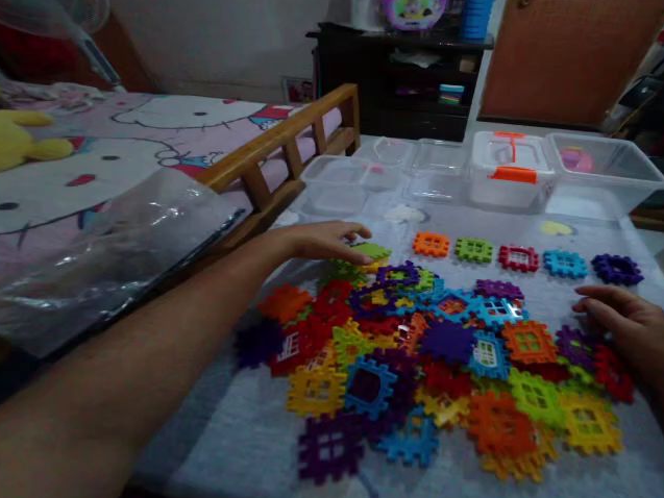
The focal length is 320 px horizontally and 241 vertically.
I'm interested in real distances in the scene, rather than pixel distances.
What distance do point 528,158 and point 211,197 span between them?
529mm

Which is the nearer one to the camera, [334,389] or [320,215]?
[334,389]

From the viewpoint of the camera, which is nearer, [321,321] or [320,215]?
[321,321]

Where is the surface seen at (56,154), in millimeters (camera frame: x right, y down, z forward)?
(-677, -328, 941)

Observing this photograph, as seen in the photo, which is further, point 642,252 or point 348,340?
point 642,252

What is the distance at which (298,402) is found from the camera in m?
0.365

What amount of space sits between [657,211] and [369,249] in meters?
1.623

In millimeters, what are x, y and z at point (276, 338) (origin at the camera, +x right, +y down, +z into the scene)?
(-53, 123, 409)

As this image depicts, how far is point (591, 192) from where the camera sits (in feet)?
1.743

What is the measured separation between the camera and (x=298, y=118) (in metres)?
0.691

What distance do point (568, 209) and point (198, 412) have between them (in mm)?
630

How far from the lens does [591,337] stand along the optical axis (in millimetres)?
346

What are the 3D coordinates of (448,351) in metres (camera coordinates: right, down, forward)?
(0.114, 0.129, 0.325)

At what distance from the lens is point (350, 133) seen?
3.379 feet

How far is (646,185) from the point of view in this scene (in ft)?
1.288

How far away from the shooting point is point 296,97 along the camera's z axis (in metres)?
2.311

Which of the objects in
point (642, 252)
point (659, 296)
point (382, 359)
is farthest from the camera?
point (642, 252)

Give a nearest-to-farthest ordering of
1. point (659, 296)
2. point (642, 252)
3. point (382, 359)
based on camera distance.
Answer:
point (382, 359) → point (659, 296) → point (642, 252)

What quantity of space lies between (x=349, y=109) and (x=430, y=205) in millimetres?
687

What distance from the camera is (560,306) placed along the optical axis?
39.3 cm

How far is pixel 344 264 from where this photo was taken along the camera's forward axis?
46.6 cm

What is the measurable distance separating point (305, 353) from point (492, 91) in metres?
2.563

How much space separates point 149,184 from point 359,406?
0.449m
